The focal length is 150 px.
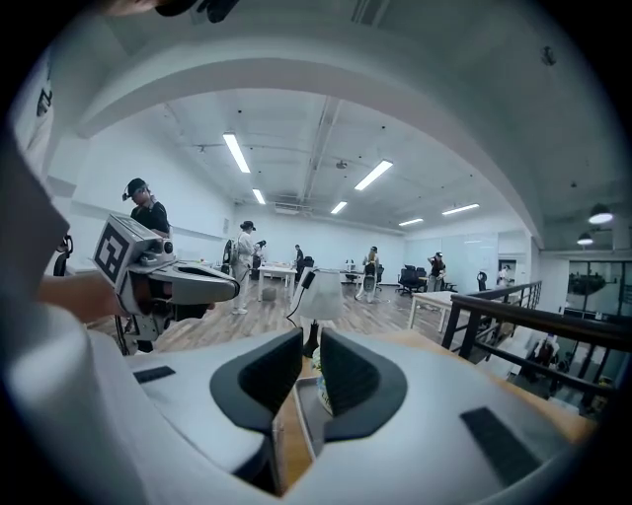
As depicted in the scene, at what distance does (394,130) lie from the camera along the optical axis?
203.9 centimetres

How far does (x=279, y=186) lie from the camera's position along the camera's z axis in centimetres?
458.6

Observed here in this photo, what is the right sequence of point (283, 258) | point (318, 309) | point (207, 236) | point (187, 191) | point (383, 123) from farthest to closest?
1. point (283, 258)
2. point (207, 236)
3. point (187, 191)
4. point (383, 123)
5. point (318, 309)

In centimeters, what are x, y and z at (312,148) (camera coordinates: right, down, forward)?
(-6.0, -208.7, 266.1)

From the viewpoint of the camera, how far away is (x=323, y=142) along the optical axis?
248.3 cm

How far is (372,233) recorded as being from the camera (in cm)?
568.8

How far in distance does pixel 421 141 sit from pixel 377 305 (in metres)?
3.95

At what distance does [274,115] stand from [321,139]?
95.7cm

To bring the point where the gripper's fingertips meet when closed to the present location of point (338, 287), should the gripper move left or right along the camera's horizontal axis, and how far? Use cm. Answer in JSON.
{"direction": "right", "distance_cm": 9.1}

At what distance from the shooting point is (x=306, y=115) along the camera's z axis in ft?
6.11

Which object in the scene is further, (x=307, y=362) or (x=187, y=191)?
(x=187, y=191)

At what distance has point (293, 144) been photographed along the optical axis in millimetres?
2577

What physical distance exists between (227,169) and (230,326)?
3.82m

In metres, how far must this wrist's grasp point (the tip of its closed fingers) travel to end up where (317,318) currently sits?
0.42

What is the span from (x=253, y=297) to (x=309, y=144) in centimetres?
358.9

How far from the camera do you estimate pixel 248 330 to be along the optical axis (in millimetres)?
1859

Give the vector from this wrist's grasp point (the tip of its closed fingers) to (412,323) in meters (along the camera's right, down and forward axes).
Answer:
(1.372, 0.962, 1.657)

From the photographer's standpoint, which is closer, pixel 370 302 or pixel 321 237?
pixel 370 302

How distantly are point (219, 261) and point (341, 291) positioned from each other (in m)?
5.68

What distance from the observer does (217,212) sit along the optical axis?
4.32 m

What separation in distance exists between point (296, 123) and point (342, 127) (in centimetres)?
80.5

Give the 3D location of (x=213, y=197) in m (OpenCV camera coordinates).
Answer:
(-3.139, -1.657, 3.928)

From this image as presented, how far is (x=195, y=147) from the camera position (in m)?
2.08

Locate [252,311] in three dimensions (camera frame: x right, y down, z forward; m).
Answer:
(-1.189, 1.131, 2.568)

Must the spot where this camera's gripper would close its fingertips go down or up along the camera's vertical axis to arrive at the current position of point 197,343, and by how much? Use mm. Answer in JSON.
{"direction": "down", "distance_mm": 1027}

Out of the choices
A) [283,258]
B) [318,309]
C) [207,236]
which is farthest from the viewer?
[283,258]

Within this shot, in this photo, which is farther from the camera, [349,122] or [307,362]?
[349,122]
